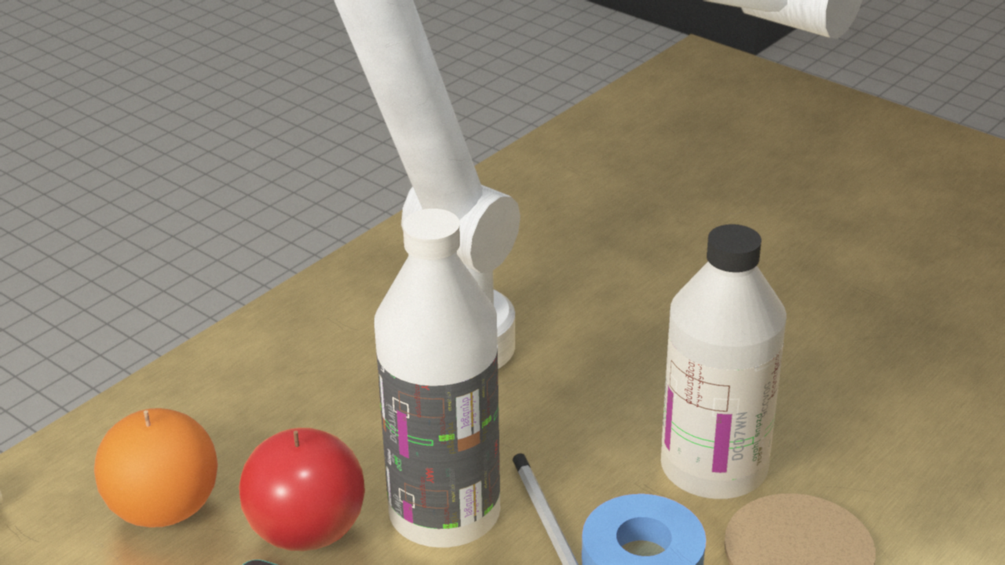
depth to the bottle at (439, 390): 83.5 cm
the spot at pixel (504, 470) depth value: 95.8 cm
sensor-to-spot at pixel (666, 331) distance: 107.3 cm
